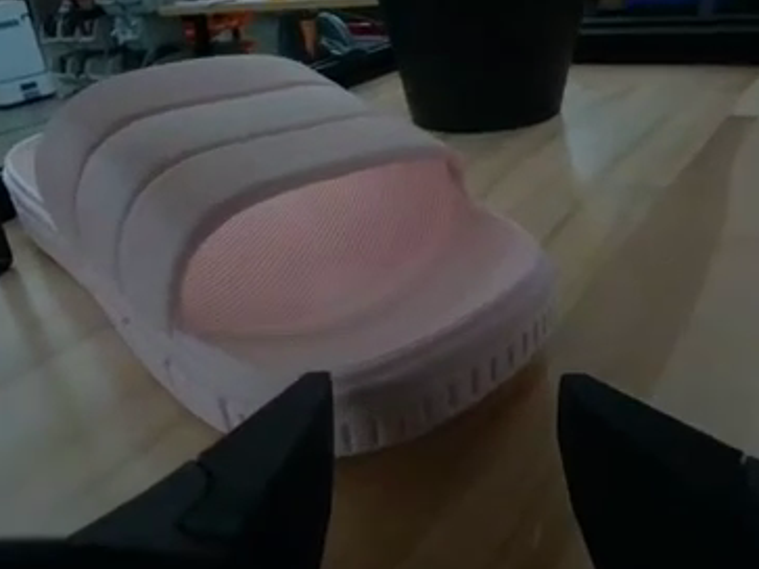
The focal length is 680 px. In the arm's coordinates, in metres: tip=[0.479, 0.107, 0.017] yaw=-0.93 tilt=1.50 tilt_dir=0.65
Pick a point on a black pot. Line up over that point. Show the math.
Black pot: pixel (486, 7)
Where the gripper would land: (453, 548)
Error right in the image ≈ 0.038 m
Error up in the image ≈ 0.248 m
Image right, in the arm's axes = (cos(yaw), sin(yaw)) = (cos(-0.93), sin(-0.93)) = (0.598, -0.802)
Image up, in the arm's axes = (-sin(yaw), cos(yaw)) = (0.802, 0.598)
Move = error right × image right + error up × image up = 0.038 × (0.598, -0.802) + 0.248 × (0.802, 0.598) = (0.222, 0.118) m
Goal = tip + move = (0.479, 0.107) + (0.222, 0.118) = (0.701, 0.225) m
Length of the move = √(0.222² + 0.118²) = 0.251 m
Already lined up (within 0.02 m)? 0.251 ≥ 0.02, so no
